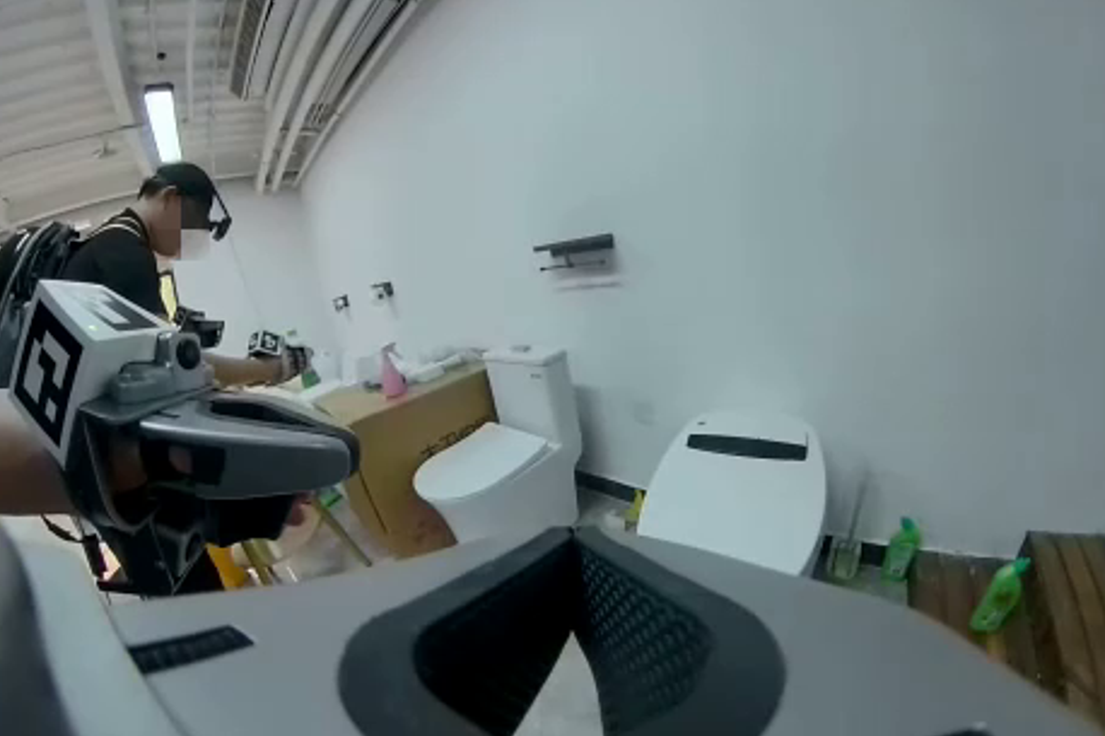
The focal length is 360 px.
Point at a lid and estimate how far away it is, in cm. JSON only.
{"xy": [493, 454], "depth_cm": 130.3}
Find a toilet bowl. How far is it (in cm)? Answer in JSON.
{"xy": [739, 486], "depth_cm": 81.6}
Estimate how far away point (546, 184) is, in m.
1.368
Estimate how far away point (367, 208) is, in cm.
250.4
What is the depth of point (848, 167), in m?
0.745
